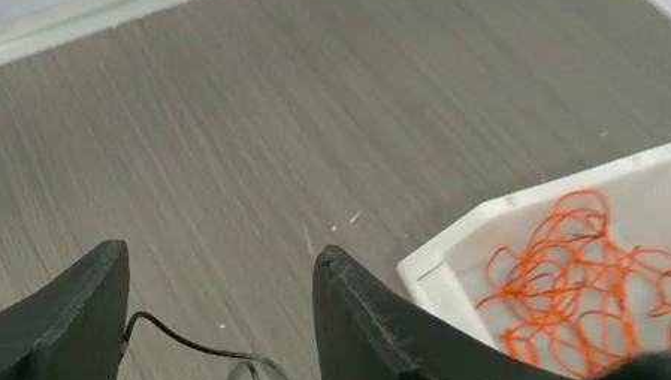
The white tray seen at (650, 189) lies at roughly 16.8in from the camera.
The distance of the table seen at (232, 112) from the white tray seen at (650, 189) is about 11.0in.
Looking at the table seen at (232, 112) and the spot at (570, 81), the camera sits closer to the table seen at (232, 112).
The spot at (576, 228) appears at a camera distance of 16.4in.
